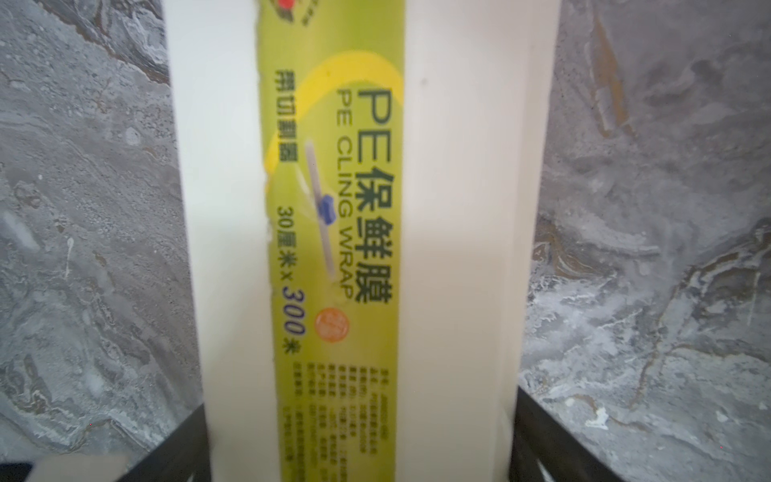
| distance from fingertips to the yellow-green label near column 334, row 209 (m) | 0.07 |
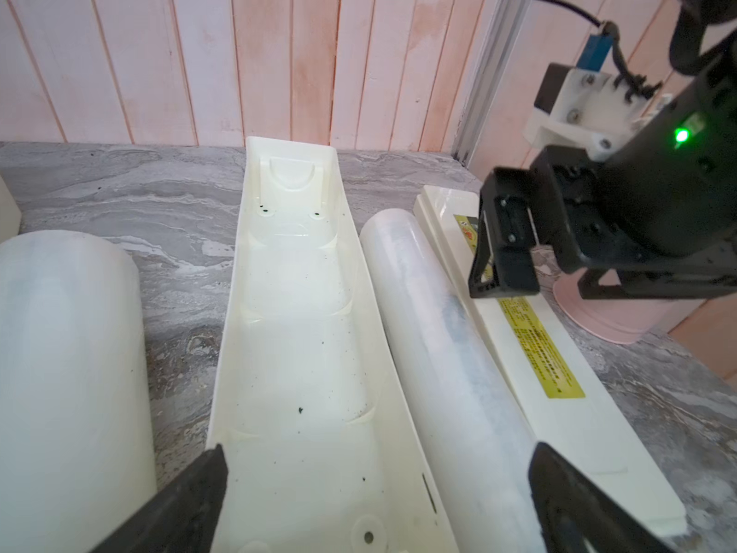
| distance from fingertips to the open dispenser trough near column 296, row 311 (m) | 0.17 |
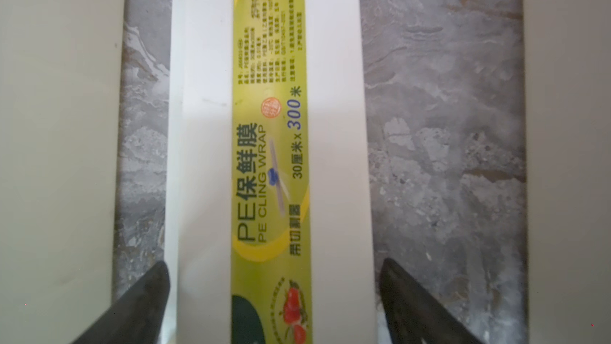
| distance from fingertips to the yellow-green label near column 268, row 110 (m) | 0.06 |
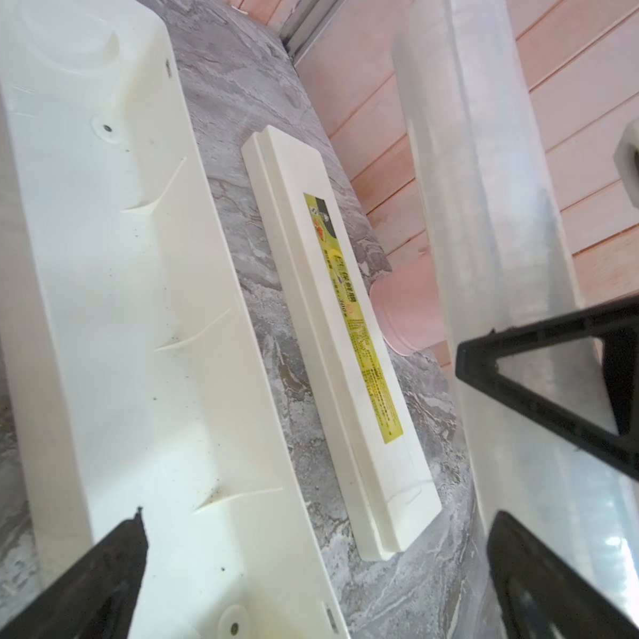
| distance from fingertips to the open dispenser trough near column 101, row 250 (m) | 0.18 |
